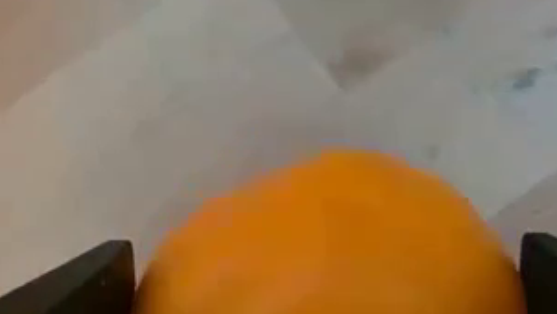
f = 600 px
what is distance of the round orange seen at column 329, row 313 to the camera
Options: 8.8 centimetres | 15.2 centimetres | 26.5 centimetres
8.8 centimetres
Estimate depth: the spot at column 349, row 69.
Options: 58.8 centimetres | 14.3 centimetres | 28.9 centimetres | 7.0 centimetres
14.3 centimetres
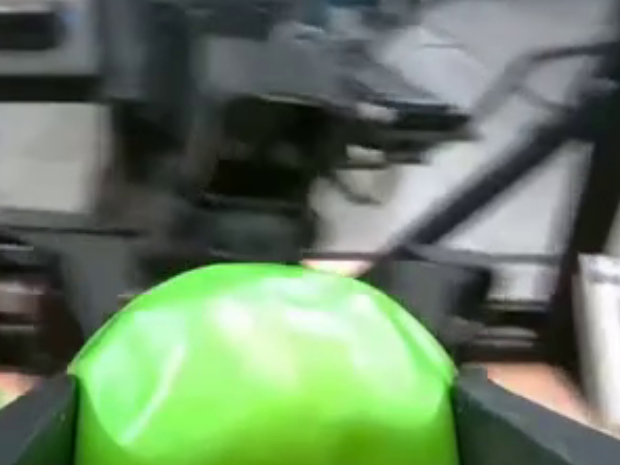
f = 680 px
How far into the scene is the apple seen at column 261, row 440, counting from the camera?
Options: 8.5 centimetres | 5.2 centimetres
8.5 centimetres
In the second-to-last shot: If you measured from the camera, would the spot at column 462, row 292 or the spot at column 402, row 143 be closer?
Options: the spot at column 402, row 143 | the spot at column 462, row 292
the spot at column 462, row 292
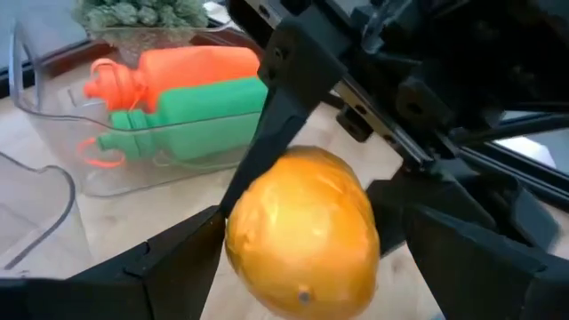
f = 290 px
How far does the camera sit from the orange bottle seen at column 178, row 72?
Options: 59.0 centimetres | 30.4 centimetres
30.4 centimetres
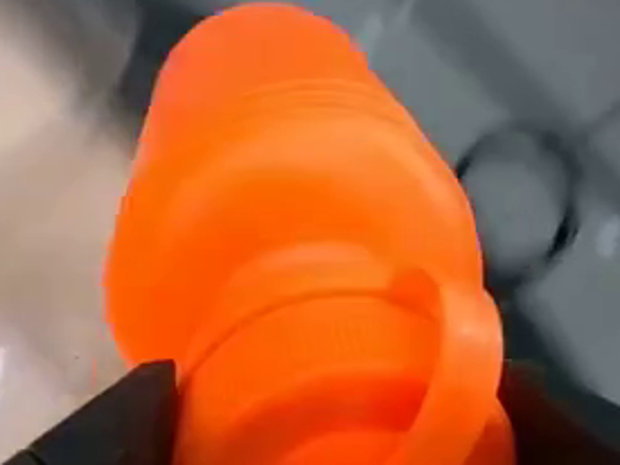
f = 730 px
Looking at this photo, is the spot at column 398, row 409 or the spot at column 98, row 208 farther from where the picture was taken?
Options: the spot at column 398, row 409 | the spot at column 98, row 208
the spot at column 98, row 208
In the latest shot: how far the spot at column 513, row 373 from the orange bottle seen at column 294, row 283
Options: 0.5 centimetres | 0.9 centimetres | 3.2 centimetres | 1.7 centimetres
3.2 centimetres
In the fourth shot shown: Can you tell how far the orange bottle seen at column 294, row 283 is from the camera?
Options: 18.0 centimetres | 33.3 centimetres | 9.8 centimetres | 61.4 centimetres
9.8 centimetres
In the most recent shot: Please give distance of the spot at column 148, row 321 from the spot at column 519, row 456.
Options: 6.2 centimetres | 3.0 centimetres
6.2 centimetres
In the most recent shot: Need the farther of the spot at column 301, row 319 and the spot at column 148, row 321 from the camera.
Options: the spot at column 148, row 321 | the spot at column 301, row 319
the spot at column 148, row 321
